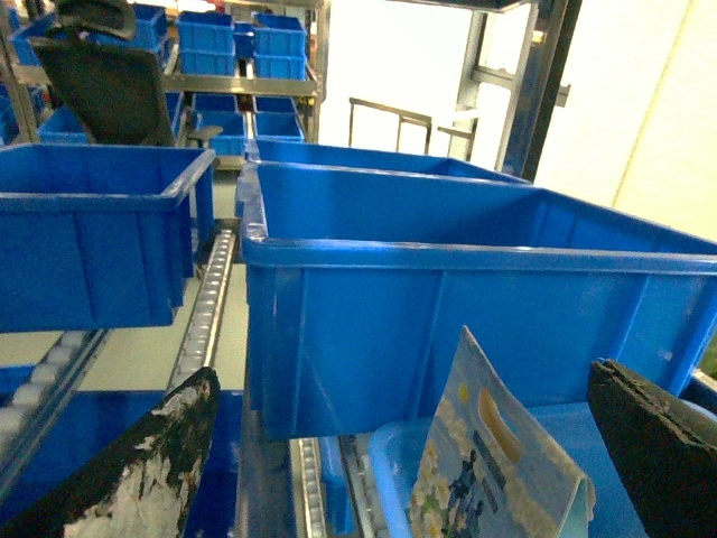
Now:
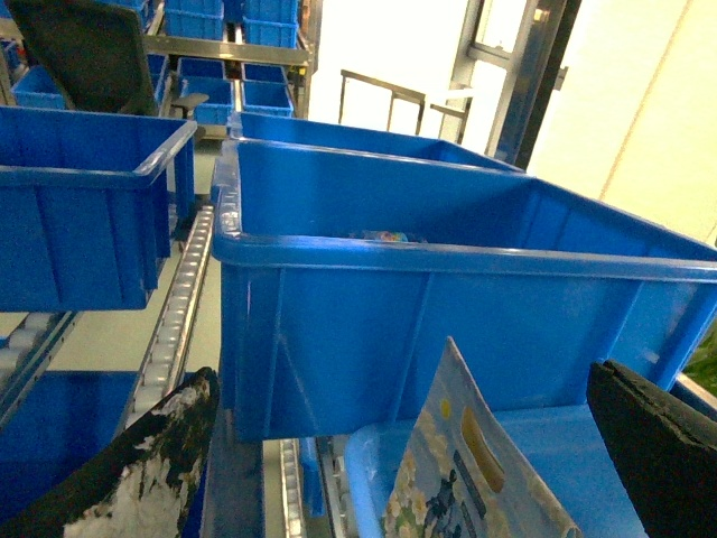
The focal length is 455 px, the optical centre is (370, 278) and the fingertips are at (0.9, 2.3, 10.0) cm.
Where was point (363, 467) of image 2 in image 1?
[387, 462]
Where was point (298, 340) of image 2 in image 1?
[322, 338]
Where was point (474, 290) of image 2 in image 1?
[487, 288]
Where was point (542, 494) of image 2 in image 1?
[555, 453]
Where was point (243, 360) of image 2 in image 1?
[270, 359]
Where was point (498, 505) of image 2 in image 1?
[517, 474]
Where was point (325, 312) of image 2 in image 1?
[346, 310]
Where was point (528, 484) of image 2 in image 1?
[542, 447]
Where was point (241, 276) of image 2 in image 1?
[267, 277]
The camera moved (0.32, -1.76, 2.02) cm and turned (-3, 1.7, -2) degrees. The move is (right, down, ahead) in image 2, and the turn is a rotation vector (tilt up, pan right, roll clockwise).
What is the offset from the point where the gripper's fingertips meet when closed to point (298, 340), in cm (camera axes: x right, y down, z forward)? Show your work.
Same point in image 1: (322, 338)
Lens distortion: small
Corrected for the turn = (322, 338) rotated by (3, -1.7, 2) degrees = (307, 312)
Shift in y = 312 - 340 = -28 px
Pixels from centre = 312 - 278 = 34 px
Depth = (focal length × move down - pixels from centre × move ahead) / shift = (455 × (-1.76) - 34 × 2.02) / (-28) = (-800.8 - 68.68) / (-28) = -869.48 / (-28) = 31.1 cm
Right of the camera = (x - centre x) × depth / focal length = (298 - 370) × 31.1 / 455 = -4.9 cm
Down from the camera = (y - centre y) × depth / focal length = (340 - 278) × 31.1 / 455 = 4.2 cm
Offset = (right, down, depth) - fingertips = (-4.9, 4.2, 31.1) - (0.9, 2.3, 10.0) = (-5.8, 1.9, 21.1) cm
Between the fingers? no
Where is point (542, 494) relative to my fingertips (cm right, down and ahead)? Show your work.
Same point in image 1: (555, 453)
Lens distortion: small
Corrected for the turn = (555, 453) rotated by (3, -1.7, 2) degrees = (531, 430)
Shift in y = 430 - 494 = -64 px
Pixels from centre = 430 - 278 = 152 px
Depth = (focal length × move down - pixels from centre × move ahead) / shift = (455 × (-1.76) - 152 × 2.02) / (-64) = (-800.8 - 307.04) / (-64) = -1107.84 / (-64) = 17.3 cm
Right of the camera = (x - centre x) × depth / focal length = (542 - 370) × 17.3 / 455 = 6.5 cm
Down from the camera = (y - centre y) × depth / focal length = (494 - 278) × 17.3 / 455 = 8.2 cm
Offset = (right, down, depth) - fingertips = (6.5, 8.2, 17.3) - (0.9, 2.3, 10.0) = (5.6, 5.9, 7.3) cm
Between the fingers? no
